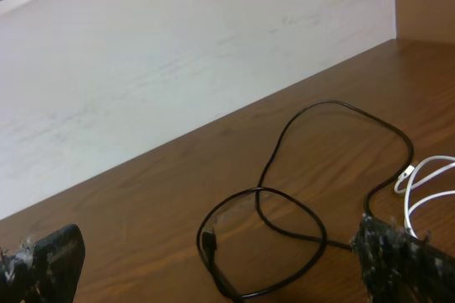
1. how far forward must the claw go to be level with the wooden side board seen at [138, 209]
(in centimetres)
29.5 cm
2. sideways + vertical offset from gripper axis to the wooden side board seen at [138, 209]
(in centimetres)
left: 12.2 cm; down: 20.2 cm
